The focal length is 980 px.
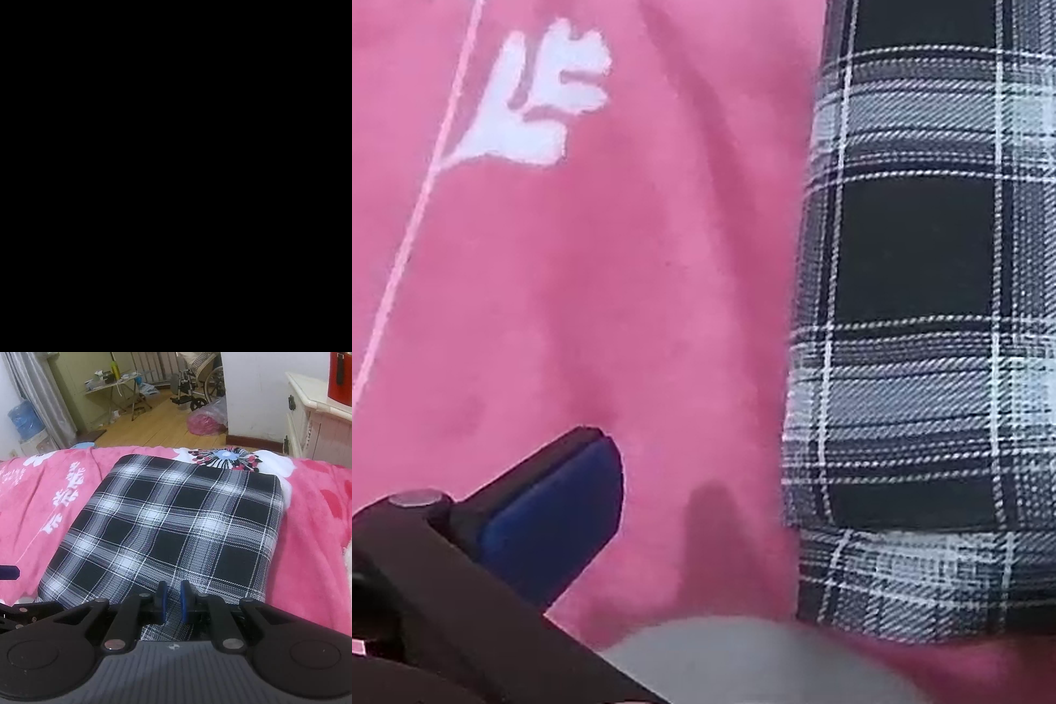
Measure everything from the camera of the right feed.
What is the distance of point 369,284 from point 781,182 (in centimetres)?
9.8

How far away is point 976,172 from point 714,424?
7.1cm

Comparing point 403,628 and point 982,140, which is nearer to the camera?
point 403,628

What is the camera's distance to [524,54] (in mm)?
232

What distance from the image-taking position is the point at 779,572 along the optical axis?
0.18 m

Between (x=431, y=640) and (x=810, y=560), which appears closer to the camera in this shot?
(x=431, y=640)

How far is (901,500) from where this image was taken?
0.16 metres

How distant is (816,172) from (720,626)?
0.09 metres

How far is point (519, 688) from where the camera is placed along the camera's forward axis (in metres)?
0.07

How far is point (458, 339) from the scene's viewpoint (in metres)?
0.21

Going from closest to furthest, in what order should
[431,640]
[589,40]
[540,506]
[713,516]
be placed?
[431,640] → [540,506] → [713,516] → [589,40]

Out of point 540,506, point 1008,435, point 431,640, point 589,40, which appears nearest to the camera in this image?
point 431,640

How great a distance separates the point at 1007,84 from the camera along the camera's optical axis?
0.18 meters

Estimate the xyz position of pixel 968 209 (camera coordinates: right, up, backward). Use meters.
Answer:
(0.048, 0.026, -0.172)

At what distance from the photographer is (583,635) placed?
18.5 centimetres

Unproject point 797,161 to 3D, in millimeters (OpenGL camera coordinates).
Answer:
(20, 42, -211)

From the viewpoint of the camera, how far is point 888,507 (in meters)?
0.16

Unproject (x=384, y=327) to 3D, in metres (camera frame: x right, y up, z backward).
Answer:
(-0.073, 0.004, -0.214)

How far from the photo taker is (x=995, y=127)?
0.17 meters

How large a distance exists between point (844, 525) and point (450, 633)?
0.10 meters

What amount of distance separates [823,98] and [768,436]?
0.07 metres

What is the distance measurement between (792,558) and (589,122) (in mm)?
109

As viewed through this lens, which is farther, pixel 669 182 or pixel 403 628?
pixel 669 182
